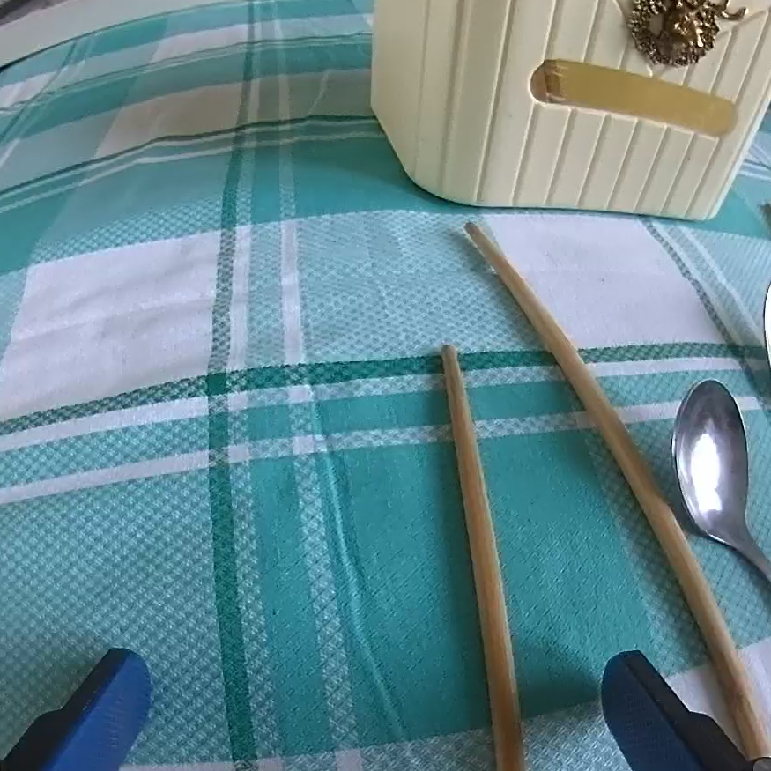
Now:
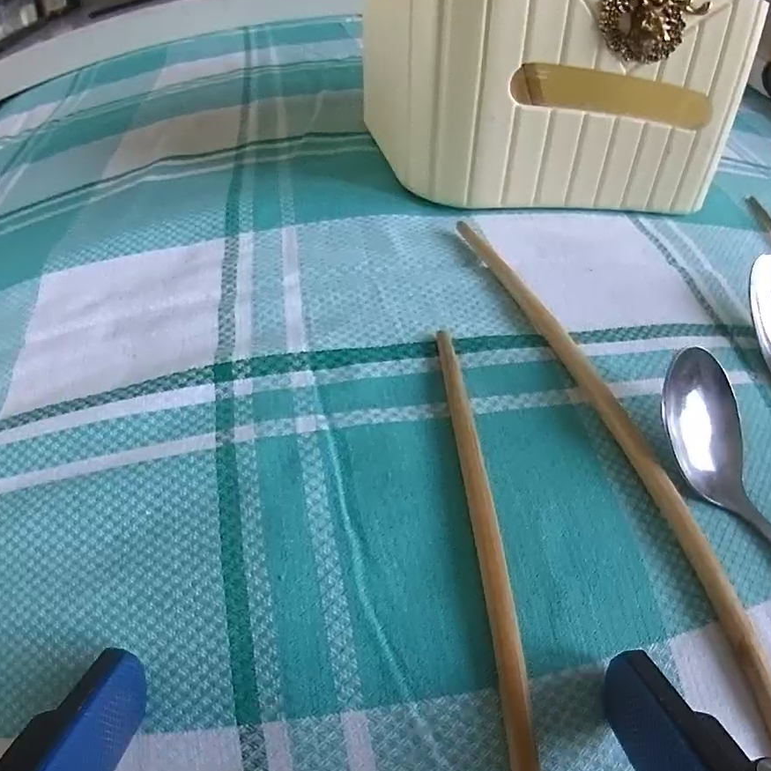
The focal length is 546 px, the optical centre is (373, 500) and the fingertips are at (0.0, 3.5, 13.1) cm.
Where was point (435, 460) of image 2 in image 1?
[436, 489]
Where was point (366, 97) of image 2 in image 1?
[374, 79]
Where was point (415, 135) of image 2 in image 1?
[426, 127]
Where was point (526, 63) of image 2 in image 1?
[548, 60]
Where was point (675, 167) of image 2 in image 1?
[694, 173]
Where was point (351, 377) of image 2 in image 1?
[351, 394]
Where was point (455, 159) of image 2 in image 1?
[467, 154]
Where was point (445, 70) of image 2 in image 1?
[462, 60]
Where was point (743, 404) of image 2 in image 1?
[751, 434]
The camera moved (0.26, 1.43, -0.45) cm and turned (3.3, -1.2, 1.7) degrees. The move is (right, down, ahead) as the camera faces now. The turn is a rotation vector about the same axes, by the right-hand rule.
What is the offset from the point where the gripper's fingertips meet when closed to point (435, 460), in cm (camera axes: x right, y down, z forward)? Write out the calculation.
Match in image 1: (436, 489)
Lens distortion: small
Without the rotation = (436, 489) rotated by (-3.3, 1.2, -1.7) degrees = (448, 518)
Disparity in y = 518 - 460 = 58 px
Pixels from centre = 518 - 500 = 18 px
Depth = (focal length * move down - pixels from centre * move ahead) / disparity = (546 * 1.43 - 18 * (-0.45)) / 58 = (780.78 - (-8.1)) / 58 = 788.88 / 58 = 13.6 cm
Right of the camera = (x - centre x) * depth / focal length = (435 - 373) * 13.6 / 546 = 1.5 cm
Down from the camera = (y - centre y) * depth / focal length = (460 - 500) * 13.6 / 546 = -1.0 cm
From the fingertips = (right, down, depth) - fingertips = (1.5, -1.0, 13.6) - (0.0, 3.5, 13.1) = (1.5, -4.5, 0.5) cm
Between the fingers? no
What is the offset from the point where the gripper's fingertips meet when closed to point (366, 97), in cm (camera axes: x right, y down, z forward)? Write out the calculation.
Match in image 1: (374, 79)
Lens distortion: too large to triangulate
Depth by eye ≈ 22.2 cm
Right of the camera ≈ -0.3 cm
Down from the camera ≈ -20.5 cm
From the fingertips = (right, down, depth) - fingertips = (-0.3, -20.5, 22.2) - (0.0, 3.5, 13.1) = (-0.3, -24.0, 9.1) cm
Between the fingers? no
